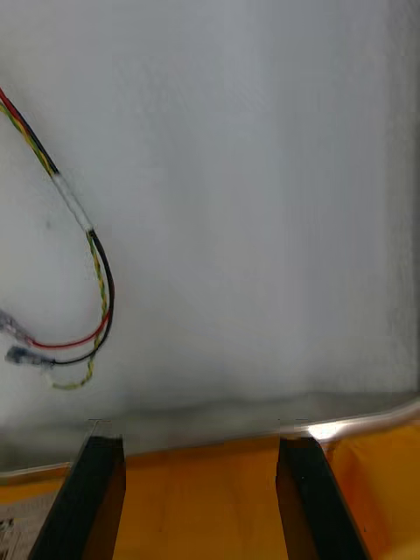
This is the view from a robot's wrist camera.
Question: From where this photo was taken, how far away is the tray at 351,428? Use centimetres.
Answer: The tray at 351,428 has a depth from the camera of 15.9 cm.

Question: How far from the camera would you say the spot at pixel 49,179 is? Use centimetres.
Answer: The spot at pixel 49,179 appears at a camera distance of 14.1 cm.

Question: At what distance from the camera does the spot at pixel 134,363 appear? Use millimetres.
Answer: Along the camera's viewing axis, the spot at pixel 134,363 is 175 mm out.

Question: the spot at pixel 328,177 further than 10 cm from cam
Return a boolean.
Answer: True

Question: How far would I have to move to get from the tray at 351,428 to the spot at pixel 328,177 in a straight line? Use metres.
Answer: From the tray at 351,428 to the spot at pixel 328,177 it is 0.114 m.

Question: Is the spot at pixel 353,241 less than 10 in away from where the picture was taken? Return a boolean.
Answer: True

